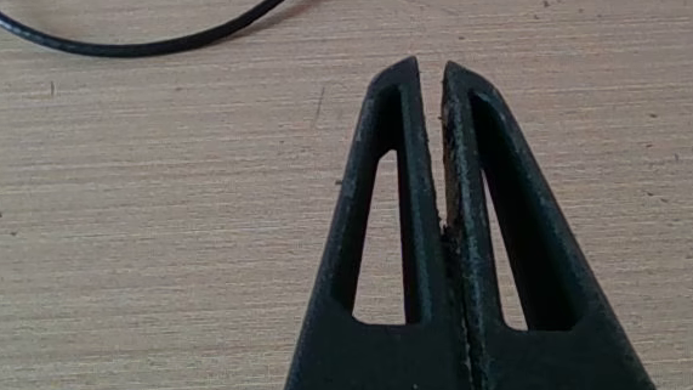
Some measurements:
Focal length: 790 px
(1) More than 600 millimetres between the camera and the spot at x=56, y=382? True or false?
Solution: False
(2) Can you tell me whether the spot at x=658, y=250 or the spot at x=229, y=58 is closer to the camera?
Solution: The spot at x=658, y=250
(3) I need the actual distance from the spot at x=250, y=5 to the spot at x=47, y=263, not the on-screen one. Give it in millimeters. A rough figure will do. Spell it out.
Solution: One hundred forty-nine millimetres
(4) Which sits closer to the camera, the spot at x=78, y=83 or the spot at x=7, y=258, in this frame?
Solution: The spot at x=7, y=258
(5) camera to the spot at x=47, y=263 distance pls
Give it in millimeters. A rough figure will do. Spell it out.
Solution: Two hundred ninety-two millimetres
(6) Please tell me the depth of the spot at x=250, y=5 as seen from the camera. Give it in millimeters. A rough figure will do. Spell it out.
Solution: Three hundred sixty-five millimetres
